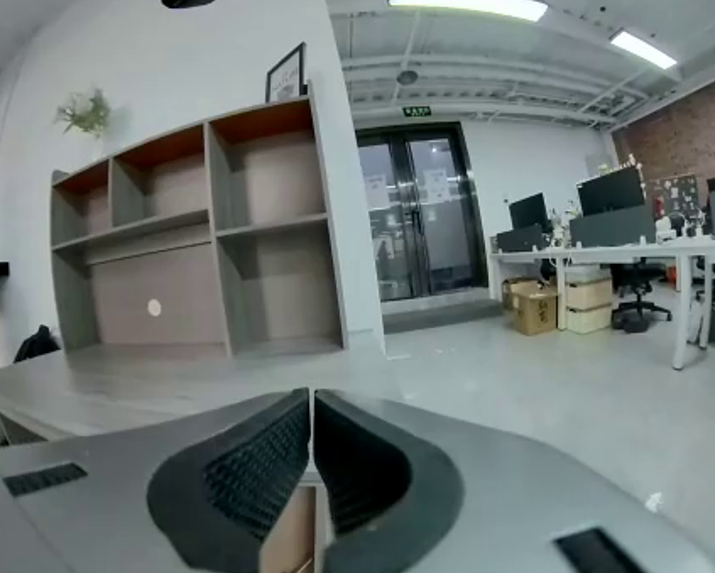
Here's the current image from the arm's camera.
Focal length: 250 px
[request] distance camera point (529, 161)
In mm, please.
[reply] 3614 millimetres
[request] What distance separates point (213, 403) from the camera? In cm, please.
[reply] 33.2 centimetres
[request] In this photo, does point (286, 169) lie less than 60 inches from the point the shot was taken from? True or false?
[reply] true
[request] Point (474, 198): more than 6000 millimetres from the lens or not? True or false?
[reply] false
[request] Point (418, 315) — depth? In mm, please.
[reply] 3712 millimetres
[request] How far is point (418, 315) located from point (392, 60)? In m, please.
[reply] 3.203 metres
